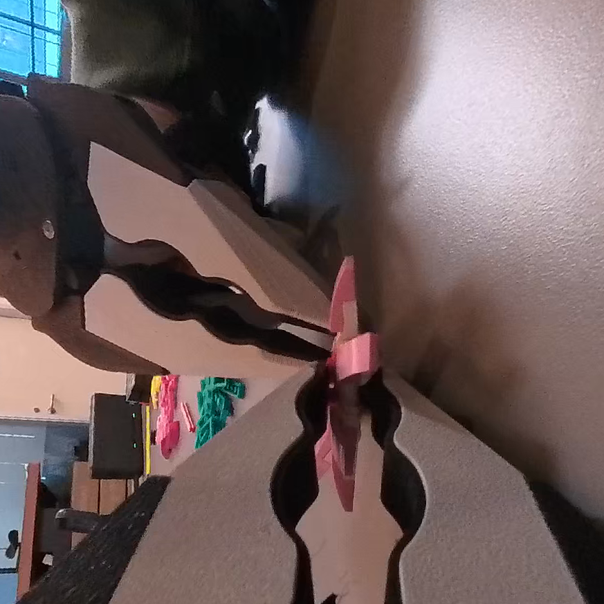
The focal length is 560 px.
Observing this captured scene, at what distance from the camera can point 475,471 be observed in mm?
90

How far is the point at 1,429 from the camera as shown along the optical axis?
4.104 m

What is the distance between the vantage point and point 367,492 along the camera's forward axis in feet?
0.527

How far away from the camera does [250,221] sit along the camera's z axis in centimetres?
17.8

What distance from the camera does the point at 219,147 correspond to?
0.273 metres

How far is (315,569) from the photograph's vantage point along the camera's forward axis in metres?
0.186

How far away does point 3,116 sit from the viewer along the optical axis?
0.212m

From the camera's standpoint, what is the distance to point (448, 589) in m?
0.067

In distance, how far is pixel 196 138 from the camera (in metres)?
0.217
